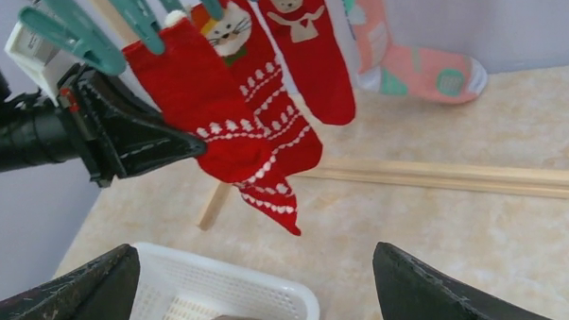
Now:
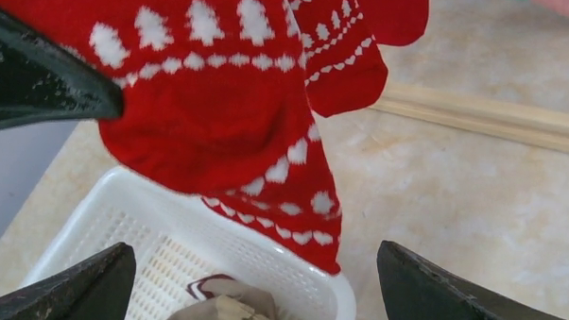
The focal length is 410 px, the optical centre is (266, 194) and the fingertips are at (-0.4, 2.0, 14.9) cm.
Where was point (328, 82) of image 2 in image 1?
[284, 154]
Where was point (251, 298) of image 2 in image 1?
out of view
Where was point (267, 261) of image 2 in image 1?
[255, 294]
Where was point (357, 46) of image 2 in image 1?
[300, 131]
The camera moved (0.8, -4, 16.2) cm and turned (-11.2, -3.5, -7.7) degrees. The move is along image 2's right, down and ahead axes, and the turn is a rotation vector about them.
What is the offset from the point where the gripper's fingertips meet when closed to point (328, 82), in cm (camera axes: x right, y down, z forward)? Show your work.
Match in image 1: (284, 154)
Lens distortion: too large to triangulate
Estimated depth: about 36.4 cm
Right of the camera = (x - centre x) * depth / focal length = (328 - 266) * 36.4 / 410 = 5.5 cm
Down from the camera = (y - centre y) * depth / focal length = (82 - 194) * 36.4 / 410 = -9.9 cm
From the fingertips = (right, down, depth) - fingertips = (5.5, -9.9, 36.4) - (-0.4, 2.0, 14.9) = (5.9, -11.9, 21.5) cm
Between the fingers? no
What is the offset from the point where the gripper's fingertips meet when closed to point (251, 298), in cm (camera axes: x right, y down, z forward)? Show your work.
Match in image 1: out of view, so can't triangulate
Estimated depth: about 39.8 cm
Right of the camera = (x - centre x) * depth / focal length = (251 - 266) * 39.8 / 410 = -1.5 cm
Down from the camera = (y - centre y) * depth / focal length = (298 - 194) * 39.8 / 410 = 10.1 cm
From the fingertips = (right, down, depth) - fingertips = (-1.5, 10.1, 39.8) - (-0.4, 2.0, 14.9) = (-1.1, 8.1, 24.9) cm
Between the fingers? no
